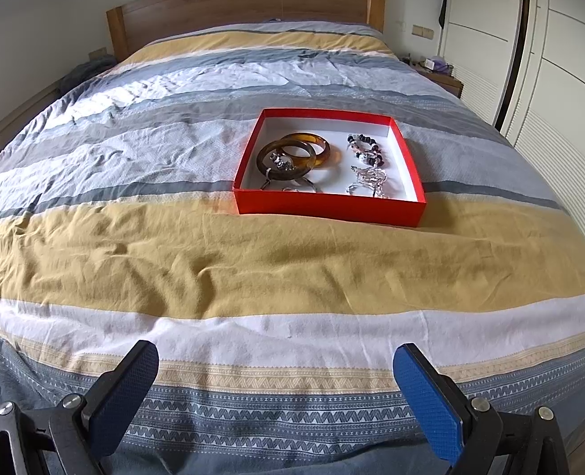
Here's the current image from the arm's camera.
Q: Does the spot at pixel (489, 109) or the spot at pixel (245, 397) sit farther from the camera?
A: The spot at pixel (489, 109) is the more distant one.
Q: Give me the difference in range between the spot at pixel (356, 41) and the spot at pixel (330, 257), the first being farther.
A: Looks like 91.1 cm.
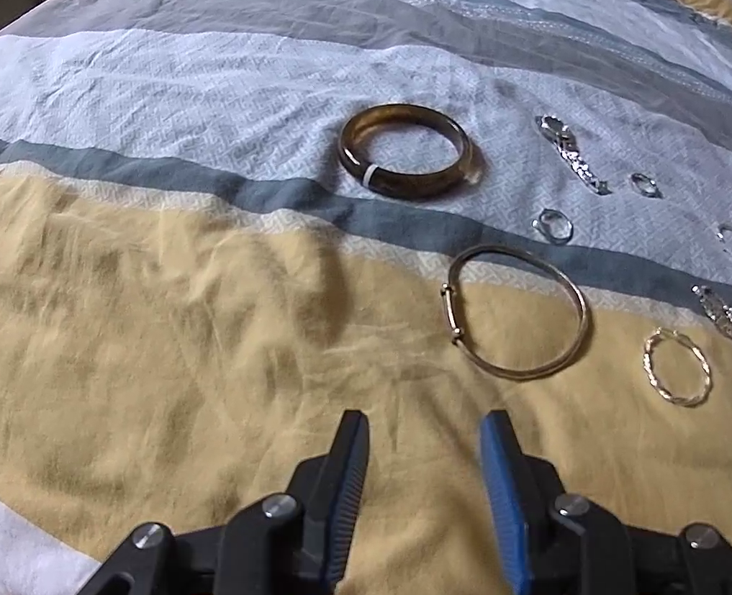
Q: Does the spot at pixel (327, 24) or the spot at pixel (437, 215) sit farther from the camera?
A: The spot at pixel (327, 24) is the more distant one.
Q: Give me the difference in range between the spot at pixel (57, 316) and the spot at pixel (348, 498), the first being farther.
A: Looks like 8.5 cm.
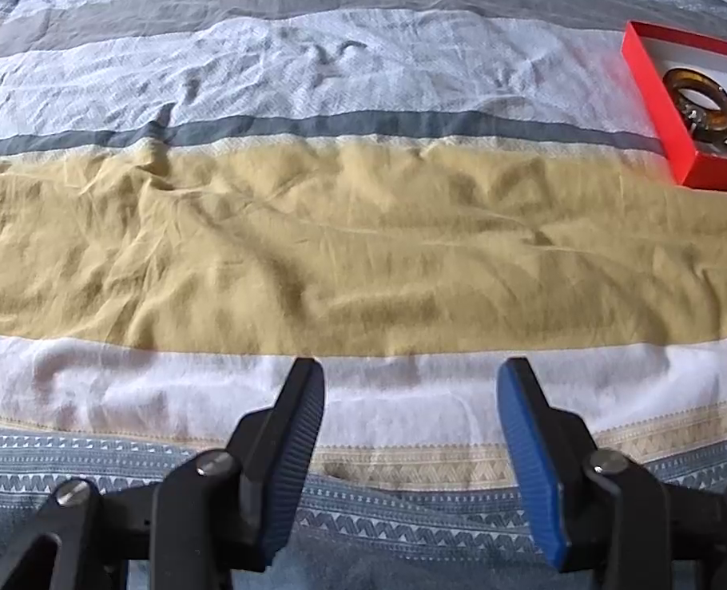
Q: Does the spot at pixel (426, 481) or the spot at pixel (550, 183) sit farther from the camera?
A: The spot at pixel (550, 183) is the more distant one.
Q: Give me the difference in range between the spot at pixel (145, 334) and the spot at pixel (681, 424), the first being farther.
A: Looks like 5.5 cm.
